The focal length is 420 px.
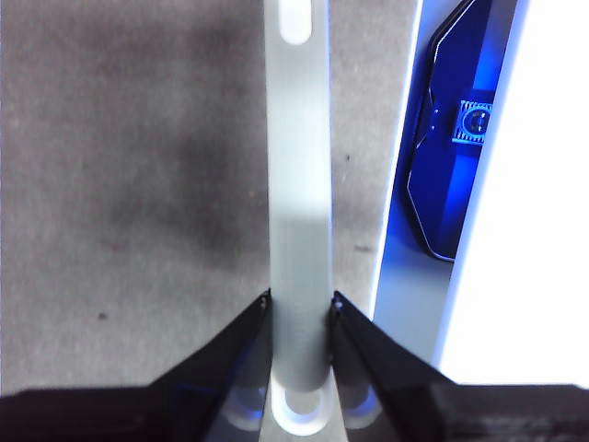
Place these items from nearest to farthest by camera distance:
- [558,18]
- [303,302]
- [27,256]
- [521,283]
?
[303,302] → [558,18] → [521,283] → [27,256]

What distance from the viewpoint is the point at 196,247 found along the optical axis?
0.229 metres

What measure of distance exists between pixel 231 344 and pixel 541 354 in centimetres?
18.8

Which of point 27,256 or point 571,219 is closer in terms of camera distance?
point 571,219

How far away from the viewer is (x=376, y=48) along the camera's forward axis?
0.195m

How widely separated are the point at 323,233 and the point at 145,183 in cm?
14.8

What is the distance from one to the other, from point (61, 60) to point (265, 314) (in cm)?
19.8

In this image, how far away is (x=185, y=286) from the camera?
234 millimetres

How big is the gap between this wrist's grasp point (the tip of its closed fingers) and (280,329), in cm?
1.6

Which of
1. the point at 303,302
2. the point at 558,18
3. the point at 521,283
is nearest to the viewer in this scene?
the point at 303,302

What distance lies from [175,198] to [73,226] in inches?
2.60

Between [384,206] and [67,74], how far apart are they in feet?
0.601

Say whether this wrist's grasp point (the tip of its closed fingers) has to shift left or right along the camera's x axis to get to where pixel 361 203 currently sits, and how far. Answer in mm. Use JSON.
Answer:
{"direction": "right", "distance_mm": 30}

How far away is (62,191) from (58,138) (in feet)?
0.096

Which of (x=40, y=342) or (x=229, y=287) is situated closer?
(x=229, y=287)

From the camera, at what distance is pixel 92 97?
0.226 meters

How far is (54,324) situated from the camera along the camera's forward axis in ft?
0.834

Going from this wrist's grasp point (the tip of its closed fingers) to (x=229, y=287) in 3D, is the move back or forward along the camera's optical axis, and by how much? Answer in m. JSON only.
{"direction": "forward", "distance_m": 0.096}

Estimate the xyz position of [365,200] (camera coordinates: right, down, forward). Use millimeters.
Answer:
(32, -11, 208)

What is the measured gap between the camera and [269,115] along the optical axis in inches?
4.44

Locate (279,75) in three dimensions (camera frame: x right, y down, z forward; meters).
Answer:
(-0.006, -0.039, 0.111)

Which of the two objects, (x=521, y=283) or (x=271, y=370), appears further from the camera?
(x=521, y=283)

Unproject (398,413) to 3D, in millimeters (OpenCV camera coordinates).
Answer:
(16, 32, 70)

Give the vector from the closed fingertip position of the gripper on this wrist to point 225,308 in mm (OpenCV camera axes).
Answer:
(-42, 22, 99)

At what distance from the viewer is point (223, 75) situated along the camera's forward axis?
211mm

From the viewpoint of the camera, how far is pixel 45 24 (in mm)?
224

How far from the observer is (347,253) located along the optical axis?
8.42 inches
